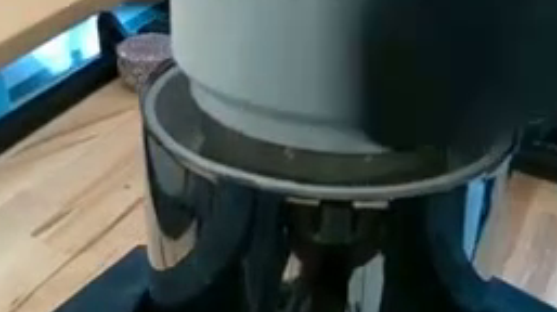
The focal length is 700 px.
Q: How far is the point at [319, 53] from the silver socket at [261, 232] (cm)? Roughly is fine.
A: 2 cm
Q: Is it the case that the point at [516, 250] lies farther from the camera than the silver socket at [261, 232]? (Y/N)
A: Y
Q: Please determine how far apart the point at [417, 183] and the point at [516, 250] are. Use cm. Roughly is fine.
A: 53 cm
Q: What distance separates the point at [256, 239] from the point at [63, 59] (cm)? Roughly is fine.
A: 67 cm
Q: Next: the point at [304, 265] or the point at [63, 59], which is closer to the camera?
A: The point at [304, 265]
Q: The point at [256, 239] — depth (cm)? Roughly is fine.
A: 7 cm
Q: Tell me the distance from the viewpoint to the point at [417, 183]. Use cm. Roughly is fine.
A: 7 cm
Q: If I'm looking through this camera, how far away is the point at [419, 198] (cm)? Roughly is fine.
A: 7 cm
